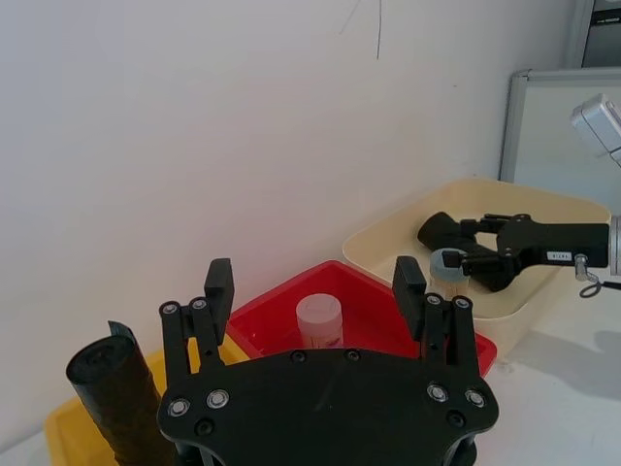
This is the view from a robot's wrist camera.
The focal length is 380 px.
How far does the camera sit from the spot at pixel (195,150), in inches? around 17.4 inches
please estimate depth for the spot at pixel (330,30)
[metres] around 0.509 metres
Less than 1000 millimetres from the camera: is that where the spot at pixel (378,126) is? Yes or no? yes
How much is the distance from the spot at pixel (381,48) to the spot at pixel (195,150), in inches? around 13.1 inches
